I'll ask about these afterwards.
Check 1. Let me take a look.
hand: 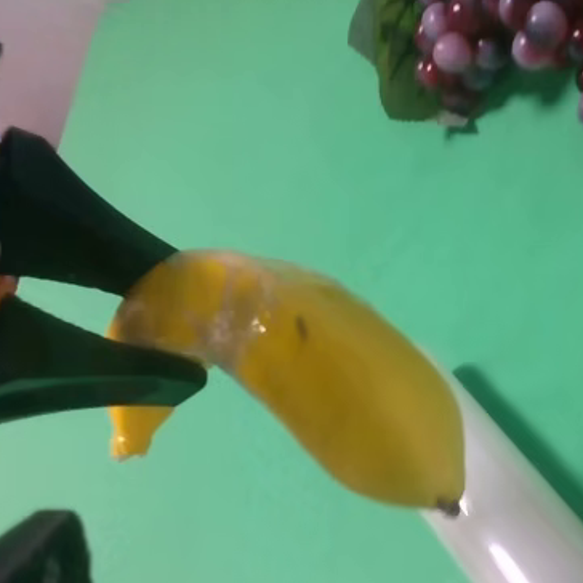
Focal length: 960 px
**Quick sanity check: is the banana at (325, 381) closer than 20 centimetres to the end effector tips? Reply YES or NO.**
YES

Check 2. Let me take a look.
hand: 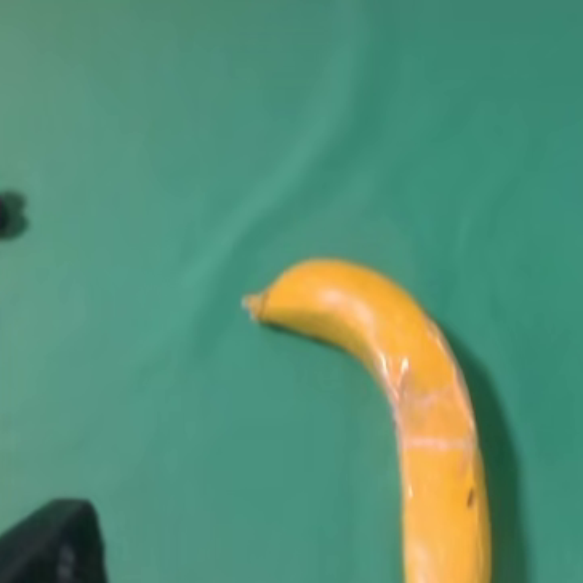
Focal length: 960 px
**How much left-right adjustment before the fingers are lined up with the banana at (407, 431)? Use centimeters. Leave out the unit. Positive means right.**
-1.4

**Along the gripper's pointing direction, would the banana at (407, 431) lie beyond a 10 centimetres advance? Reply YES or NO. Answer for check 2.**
YES

